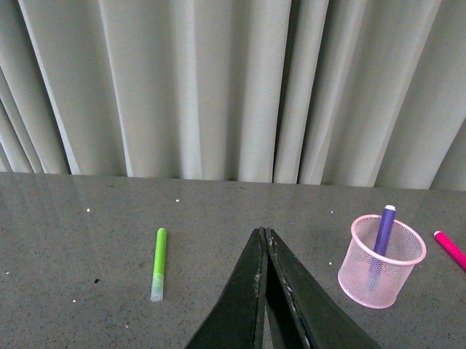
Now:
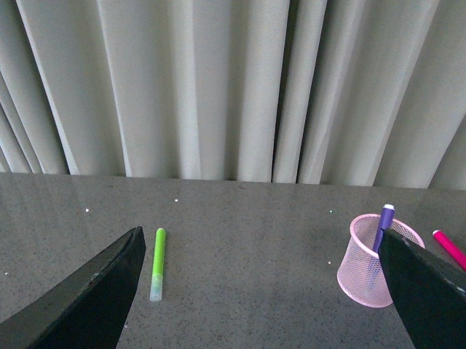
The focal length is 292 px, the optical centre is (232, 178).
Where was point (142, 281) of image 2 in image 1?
[143, 281]
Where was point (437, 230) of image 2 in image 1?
[439, 231]
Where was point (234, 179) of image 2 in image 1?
[235, 179]
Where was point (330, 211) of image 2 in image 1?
[331, 211]
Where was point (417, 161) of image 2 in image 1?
[418, 162]
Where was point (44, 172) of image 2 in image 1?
[45, 172]
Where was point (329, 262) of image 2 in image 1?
[330, 263]
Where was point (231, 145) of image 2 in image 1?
[232, 145]
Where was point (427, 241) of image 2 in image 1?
[428, 241]
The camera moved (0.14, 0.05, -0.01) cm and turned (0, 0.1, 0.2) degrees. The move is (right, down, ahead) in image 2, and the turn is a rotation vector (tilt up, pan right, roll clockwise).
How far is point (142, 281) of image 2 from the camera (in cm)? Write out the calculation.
Match in image 1: (143, 281)
Lens distortion: small
With the camera's turn undone = (143, 281) rotated by (0, -0.1, -0.2) degrees = (143, 281)
Parallax in x = 143 - 142 = 1 px, too small to triangulate
Depth: about 41.6 cm
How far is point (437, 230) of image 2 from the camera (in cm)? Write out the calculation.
Match in image 1: (439, 231)
Lens distortion: small
With the camera's turn undone = (439, 231) rotated by (0, -0.1, -0.2) degrees = (438, 230)
Parallax in x = 438 - 437 = 1 px, too small to triangulate
Depth: about 53.2 cm
